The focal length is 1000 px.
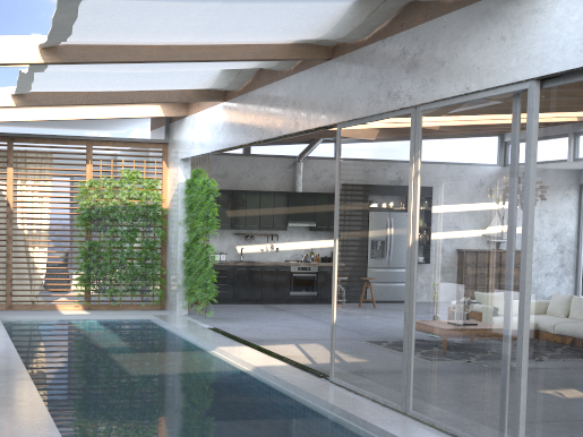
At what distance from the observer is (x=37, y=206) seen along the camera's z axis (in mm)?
17741

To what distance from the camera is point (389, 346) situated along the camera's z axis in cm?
933

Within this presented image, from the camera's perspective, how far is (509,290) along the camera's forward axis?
7.44 m

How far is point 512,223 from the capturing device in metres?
7.45

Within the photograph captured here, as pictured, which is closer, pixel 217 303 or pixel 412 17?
pixel 412 17

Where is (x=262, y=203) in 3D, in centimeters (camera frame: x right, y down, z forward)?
(-61, -31, 2050)

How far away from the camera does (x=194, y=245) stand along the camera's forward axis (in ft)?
55.8

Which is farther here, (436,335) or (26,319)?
(26,319)

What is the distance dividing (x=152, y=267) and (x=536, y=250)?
463 inches

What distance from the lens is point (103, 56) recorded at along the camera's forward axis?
1012cm

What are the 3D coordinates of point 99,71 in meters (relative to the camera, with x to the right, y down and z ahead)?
(-2.43, -1.85, 12.71)

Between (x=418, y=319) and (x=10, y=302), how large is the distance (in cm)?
1070

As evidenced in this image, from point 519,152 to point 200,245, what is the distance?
9.89 m

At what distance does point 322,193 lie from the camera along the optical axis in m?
20.9

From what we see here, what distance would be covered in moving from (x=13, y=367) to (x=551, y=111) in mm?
6550

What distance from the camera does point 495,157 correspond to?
25.3 feet

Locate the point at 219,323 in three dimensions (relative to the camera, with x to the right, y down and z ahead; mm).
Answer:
(-1188, 1717, 16351)

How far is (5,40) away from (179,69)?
246 cm

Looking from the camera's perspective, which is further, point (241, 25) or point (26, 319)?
point (26, 319)

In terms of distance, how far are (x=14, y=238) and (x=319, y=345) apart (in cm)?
712

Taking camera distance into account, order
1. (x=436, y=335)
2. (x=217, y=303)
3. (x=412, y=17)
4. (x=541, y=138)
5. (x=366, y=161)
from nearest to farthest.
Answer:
(x=541, y=138)
(x=436, y=335)
(x=412, y=17)
(x=366, y=161)
(x=217, y=303)

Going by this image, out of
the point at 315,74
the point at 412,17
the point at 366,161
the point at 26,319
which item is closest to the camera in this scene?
the point at 412,17

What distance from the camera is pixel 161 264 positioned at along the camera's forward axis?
18480mm
